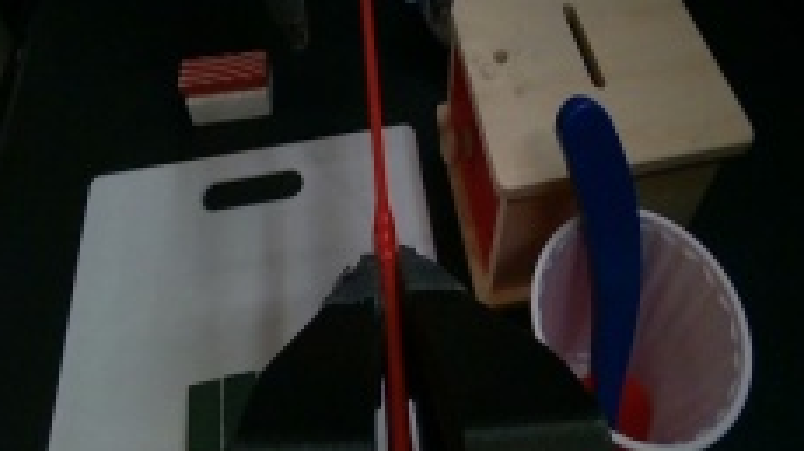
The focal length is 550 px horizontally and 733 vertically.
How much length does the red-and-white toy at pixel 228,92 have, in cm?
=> 7.7cm.
